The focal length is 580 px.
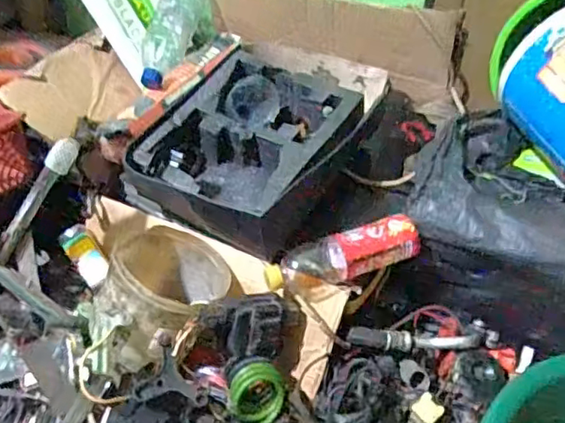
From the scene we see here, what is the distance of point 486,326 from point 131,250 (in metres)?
0.479

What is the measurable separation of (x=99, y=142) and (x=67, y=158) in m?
0.138

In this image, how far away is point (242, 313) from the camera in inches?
26.43

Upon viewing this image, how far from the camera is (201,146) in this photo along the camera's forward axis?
0.798m

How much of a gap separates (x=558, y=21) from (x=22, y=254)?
71.9 cm

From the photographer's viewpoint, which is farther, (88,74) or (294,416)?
(88,74)

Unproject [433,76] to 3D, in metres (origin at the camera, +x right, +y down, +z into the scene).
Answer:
(0.228, -0.203, 0.886)

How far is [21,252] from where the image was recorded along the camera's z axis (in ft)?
2.481

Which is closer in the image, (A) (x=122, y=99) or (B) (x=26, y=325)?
(B) (x=26, y=325)

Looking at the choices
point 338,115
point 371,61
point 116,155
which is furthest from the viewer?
point 371,61

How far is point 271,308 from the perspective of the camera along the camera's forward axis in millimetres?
685

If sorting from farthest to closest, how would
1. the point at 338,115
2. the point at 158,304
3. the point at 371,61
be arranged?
1. the point at 371,61
2. the point at 338,115
3. the point at 158,304

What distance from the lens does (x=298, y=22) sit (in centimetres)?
93.6

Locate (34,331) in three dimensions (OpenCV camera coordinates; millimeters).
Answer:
(-315, 153, 730)

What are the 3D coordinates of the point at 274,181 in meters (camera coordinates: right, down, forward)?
(-0.010, -0.036, 0.705)

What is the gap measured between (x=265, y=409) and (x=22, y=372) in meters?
0.311

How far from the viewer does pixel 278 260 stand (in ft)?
2.288

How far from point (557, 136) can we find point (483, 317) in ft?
0.856

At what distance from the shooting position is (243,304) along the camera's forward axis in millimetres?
679

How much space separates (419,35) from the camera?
865mm

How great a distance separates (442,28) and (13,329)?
71.4 centimetres

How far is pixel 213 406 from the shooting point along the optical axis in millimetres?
687
